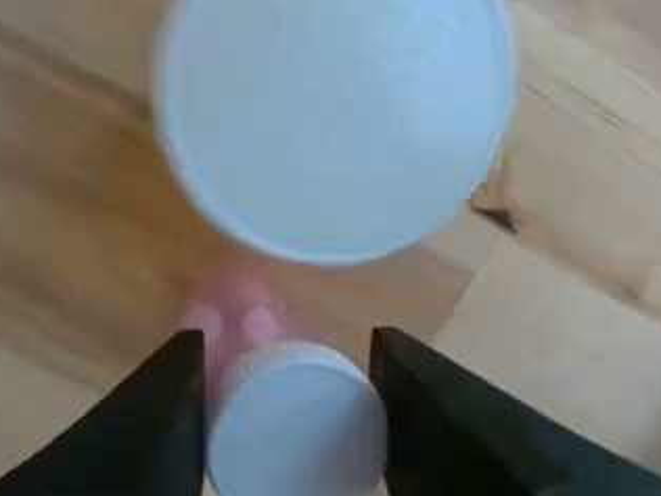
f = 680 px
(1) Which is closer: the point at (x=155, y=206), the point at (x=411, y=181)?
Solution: the point at (x=411, y=181)
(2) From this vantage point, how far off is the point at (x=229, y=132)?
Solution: around 8.1 cm
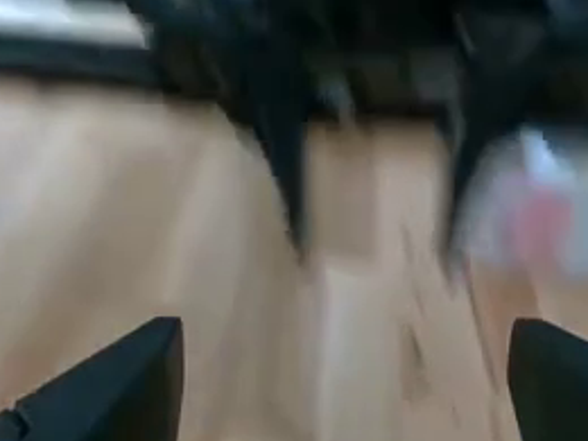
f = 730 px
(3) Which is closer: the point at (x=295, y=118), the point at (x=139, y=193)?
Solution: the point at (x=295, y=118)
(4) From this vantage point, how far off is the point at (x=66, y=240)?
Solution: around 48.2 cm
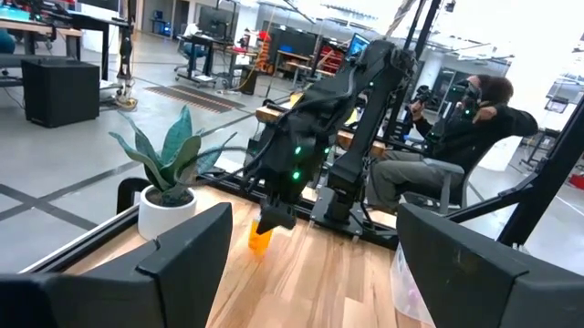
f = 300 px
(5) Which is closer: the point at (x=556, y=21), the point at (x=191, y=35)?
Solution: the point at (x=556, y=21)
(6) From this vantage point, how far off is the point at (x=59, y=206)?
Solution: around 181.5 cm
